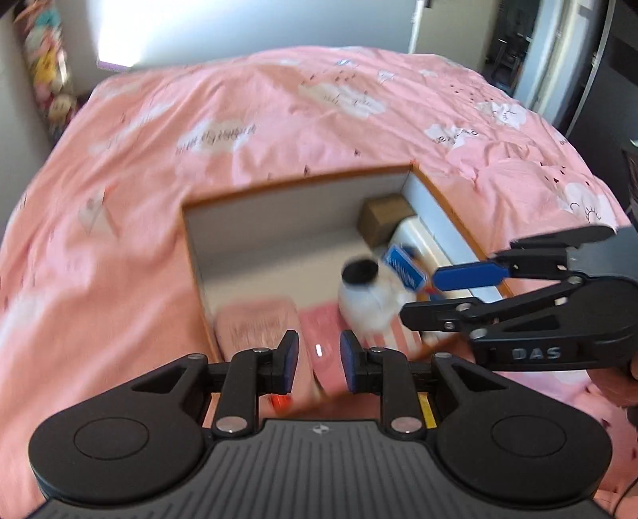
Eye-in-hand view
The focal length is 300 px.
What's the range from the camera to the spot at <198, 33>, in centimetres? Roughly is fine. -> Around 130 centimetres
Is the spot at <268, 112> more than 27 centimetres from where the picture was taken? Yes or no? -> Yes
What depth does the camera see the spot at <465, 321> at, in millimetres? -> Around 132 millimetres
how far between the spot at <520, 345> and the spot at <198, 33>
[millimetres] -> Around 2077 millimetres
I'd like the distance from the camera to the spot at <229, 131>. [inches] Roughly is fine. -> Around 22 inches
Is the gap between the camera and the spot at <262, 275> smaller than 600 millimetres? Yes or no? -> Yes
